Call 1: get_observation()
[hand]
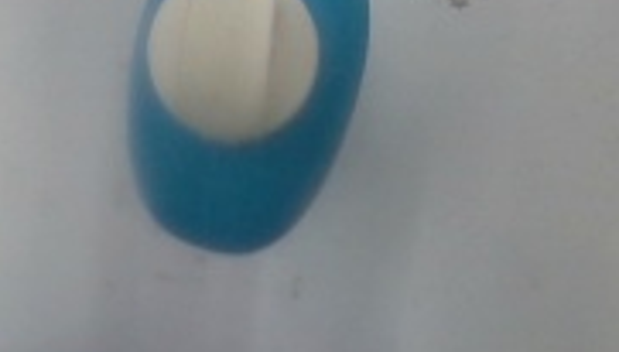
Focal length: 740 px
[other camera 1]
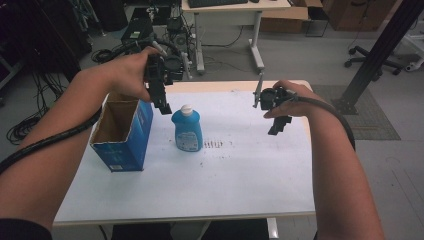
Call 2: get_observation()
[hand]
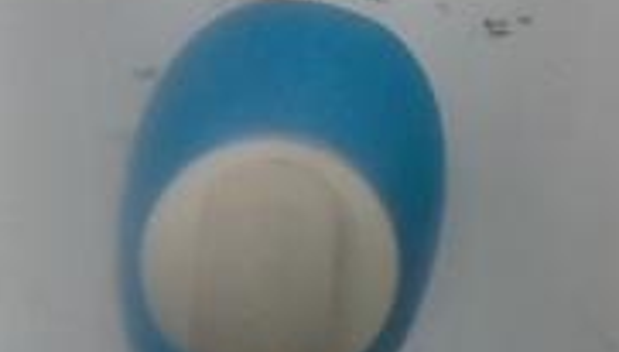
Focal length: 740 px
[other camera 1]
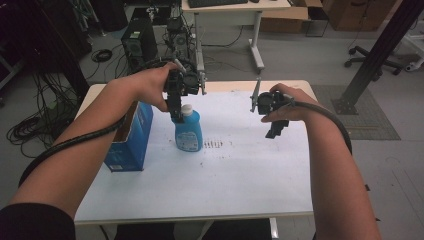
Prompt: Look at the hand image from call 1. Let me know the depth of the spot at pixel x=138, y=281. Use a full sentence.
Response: The z-distance from the camera to the spot at pixel x=138, y=281 is 34.2 centimetres.

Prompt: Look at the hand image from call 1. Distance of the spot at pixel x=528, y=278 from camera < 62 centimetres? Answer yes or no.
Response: yes

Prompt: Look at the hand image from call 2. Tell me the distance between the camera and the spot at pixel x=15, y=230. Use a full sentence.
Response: The distance between the camera and the spot at pixel x=15, y=230 comes out to 28.5 centimetres.

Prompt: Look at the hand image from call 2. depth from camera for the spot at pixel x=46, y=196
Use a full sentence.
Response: The z-distance from the camera to the spot at pixel x=46, y=196 is 28.3 centimetres.

